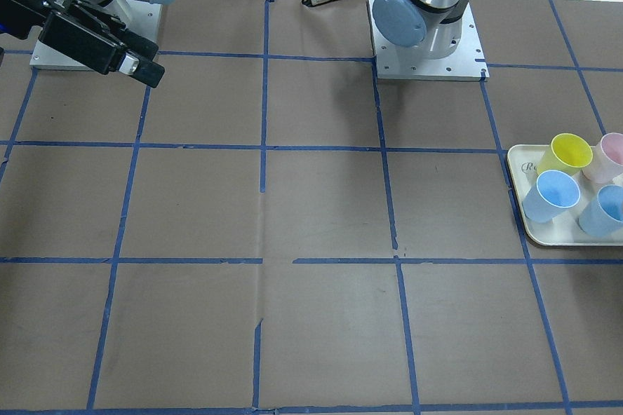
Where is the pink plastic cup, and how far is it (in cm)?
(603, 167), 91.1 cm
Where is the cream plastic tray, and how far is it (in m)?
(570, 189), 0.868 m
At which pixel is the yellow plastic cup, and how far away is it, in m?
(567, 153), 0.944 m
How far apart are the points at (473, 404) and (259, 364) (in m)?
0.33
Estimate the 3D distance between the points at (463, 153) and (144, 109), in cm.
65.4
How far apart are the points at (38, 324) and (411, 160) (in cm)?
72.0
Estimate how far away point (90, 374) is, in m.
0.74
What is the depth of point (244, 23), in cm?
114.3
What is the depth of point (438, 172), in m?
0.96
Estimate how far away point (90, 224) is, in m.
0.87
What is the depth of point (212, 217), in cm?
89.5
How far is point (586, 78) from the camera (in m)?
1.10
